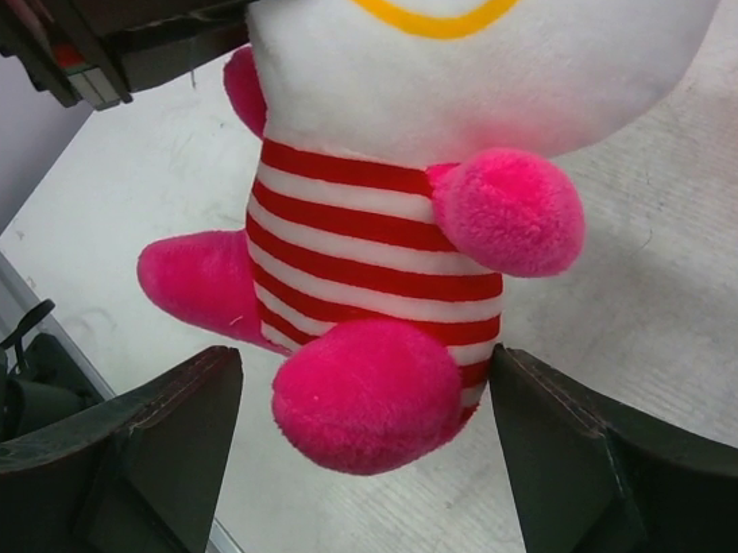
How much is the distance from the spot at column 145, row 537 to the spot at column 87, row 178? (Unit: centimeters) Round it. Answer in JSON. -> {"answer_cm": 53}
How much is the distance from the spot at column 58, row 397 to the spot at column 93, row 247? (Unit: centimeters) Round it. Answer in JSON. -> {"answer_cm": 16}
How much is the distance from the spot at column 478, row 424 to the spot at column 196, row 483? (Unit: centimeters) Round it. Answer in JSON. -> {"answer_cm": 21}
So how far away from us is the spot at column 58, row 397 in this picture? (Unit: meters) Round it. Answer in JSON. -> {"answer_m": 0.39}
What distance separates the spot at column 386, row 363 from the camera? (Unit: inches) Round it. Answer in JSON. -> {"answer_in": 4}
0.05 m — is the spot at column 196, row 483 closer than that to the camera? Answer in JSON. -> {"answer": false}
